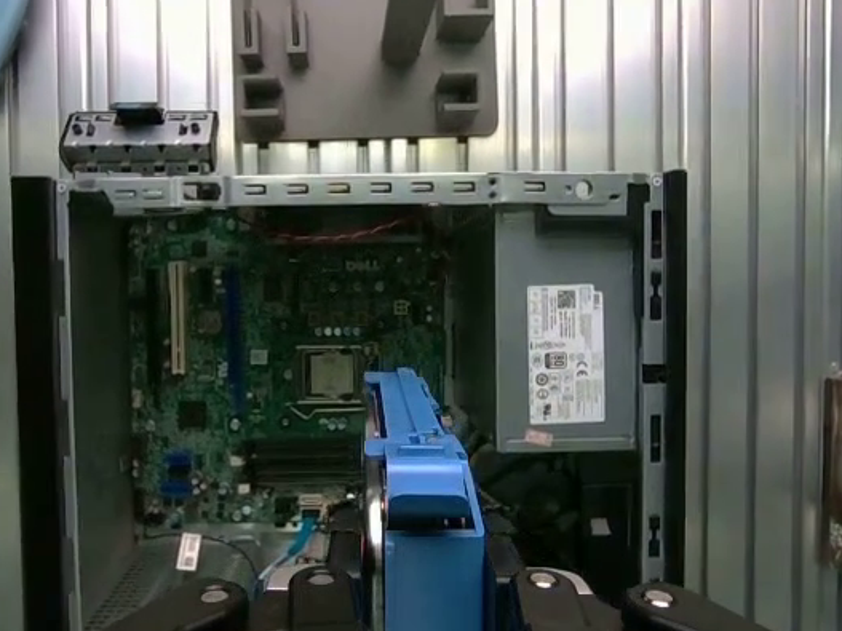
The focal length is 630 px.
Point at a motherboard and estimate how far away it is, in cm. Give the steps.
Location: (261, 323)
Endpoints: (131, 368), (444, 368)
Apparent span = 444 - 131 = 313 px
Actual span ≈ 24.5 cm
Distance from the camera = focal length × actual span / apparent span = 630 × 24.5 / 313 = 49.3 cm
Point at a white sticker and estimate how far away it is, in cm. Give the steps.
Location: (566, 312)
Endpoints: (564, 286), (567, 422)
Apparent span = √((567 - 564)² + (422 - 286)²) = 136 px
Actual span ≈ 7.6 cm
Distance from the camera = focal length × actual span / apparent span = 630 × 7.6 / 136 = 35.2 cm
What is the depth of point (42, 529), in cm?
33.7
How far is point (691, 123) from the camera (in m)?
0.51
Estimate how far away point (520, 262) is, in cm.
35.2
